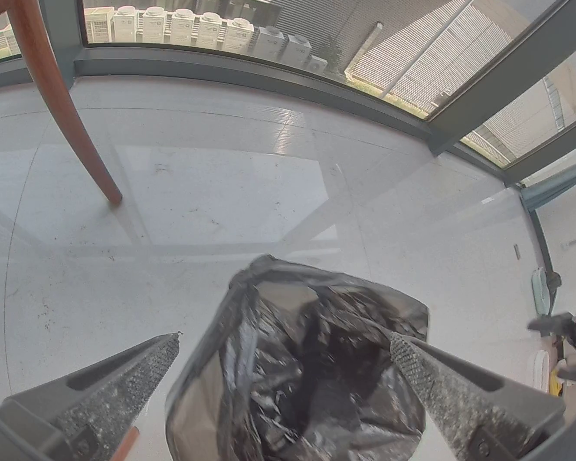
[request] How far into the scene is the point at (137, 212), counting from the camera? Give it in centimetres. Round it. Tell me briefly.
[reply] Roughly 38 cm from the viewpoint.
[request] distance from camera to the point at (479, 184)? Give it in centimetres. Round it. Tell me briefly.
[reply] The depth is 121 cm.
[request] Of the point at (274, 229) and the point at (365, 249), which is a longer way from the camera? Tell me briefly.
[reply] The point at (365, 249) lies farther out.
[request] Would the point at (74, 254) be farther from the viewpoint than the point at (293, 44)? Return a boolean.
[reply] False
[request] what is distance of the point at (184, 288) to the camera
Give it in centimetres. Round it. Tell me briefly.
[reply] The camera is 37 cm from the point at (184, 288).
